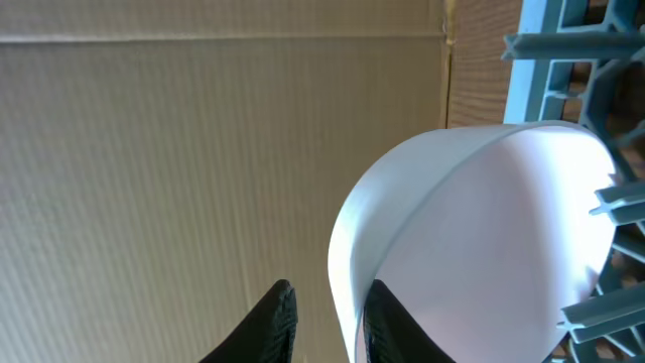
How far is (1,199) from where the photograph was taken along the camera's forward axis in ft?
0.817

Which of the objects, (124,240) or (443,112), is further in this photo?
(443,112)

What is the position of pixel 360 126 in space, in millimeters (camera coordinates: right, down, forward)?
(34, -54, 319)

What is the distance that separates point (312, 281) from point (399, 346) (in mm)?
309

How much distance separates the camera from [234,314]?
1.104 feet

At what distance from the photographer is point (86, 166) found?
0.850ft

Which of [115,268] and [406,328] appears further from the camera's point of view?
[115,268]

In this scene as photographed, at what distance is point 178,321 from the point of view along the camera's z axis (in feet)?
1.047

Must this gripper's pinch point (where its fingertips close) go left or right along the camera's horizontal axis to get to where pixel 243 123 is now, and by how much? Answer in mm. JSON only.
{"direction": "left", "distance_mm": 70}

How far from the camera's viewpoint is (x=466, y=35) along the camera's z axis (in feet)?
0.989

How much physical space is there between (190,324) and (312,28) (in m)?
0.303

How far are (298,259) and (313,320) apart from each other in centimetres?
8.5

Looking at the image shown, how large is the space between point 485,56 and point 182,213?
29.9 centimetres

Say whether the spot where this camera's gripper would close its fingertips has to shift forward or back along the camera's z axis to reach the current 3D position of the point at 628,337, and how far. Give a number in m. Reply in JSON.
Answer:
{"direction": "forward", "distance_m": 0.089}

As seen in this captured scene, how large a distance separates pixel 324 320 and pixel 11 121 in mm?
338

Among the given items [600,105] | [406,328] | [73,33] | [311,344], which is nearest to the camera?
[406,328]

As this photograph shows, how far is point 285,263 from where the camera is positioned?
0.338 metres

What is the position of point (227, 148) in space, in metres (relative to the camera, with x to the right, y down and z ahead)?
(-0.086, -0.029, 0.288)

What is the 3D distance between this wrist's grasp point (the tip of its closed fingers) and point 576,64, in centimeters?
21.1

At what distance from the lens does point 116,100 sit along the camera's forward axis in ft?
0.832

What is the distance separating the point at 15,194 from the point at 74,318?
119 millimetres

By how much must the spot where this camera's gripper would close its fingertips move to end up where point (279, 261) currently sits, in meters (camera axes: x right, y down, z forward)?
(-0.045, 0.047, 0.240)

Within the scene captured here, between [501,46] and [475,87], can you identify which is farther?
[475,87]

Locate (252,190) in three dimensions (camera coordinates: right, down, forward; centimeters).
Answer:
(-6.7, 0.7, 30.5)

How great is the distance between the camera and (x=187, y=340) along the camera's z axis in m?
0.328

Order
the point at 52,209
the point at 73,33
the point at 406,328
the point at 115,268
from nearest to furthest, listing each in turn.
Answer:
the point at 406,328
the point at 73,33
the point at 52,209
the point at 115,268

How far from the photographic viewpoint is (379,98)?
1.037 feet
